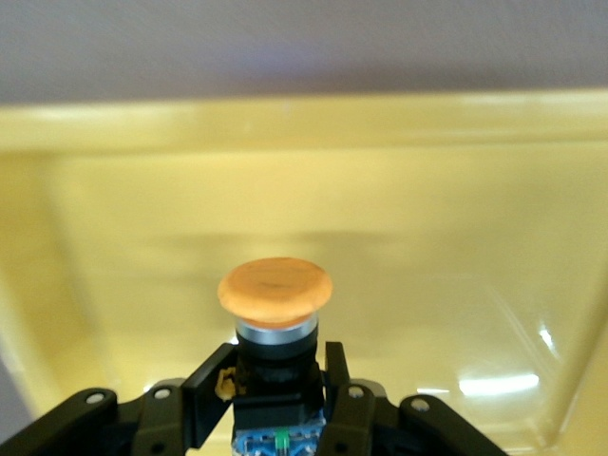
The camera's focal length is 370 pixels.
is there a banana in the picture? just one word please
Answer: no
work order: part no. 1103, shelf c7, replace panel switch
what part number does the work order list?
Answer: part no. 1103
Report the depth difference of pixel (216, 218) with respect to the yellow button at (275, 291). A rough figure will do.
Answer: The gap is 50 mm.
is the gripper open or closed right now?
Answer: it's closed around the base of the part with the rounded top.
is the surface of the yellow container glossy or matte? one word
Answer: glossy
